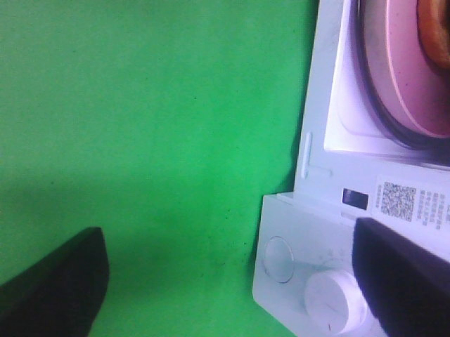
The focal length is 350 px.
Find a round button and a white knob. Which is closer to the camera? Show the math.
Round button: pixel (278, 258), depth ≈ 28.2 cm
White knob: pixel (337, 298), depth ≈ 21.3 cm
Comparison: 21.3 < 28.2
Closer: white knob
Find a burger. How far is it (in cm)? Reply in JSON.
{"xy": [436, 27], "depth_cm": 28.9}
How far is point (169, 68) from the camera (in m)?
0.262
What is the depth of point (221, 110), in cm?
28.9
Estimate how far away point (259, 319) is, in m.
0.352
